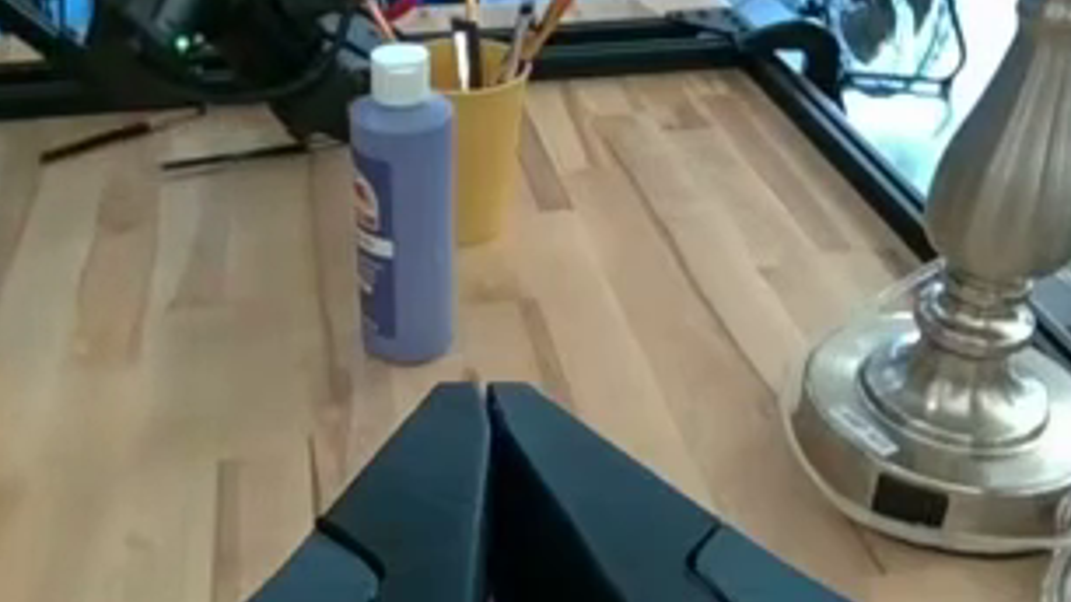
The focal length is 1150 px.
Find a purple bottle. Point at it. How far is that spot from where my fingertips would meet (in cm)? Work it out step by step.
Where the fingertips would meet: pixel (506, 447), depth: about 10.9 cm
Purple bottle: pixel (397, 120), depth: about 52.7 cm
Ahead = object depth - fingertip depth = 52.7 - 10.9 = 41.8 cm
Right of the fingertips: about -1.0 cm
Down from the fingertips: about -8.0 cm
Distance = sqrt(ahead^2 + right^2 + down^2) = sqrt(41.8^2 + (-1.0)^2 + (-8.0)^2) = 42.6 cm
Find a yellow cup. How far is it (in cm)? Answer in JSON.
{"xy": [491, 110], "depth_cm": 64.1}
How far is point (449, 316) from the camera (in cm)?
59.8
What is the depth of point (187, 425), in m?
0.56
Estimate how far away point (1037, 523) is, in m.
0.45
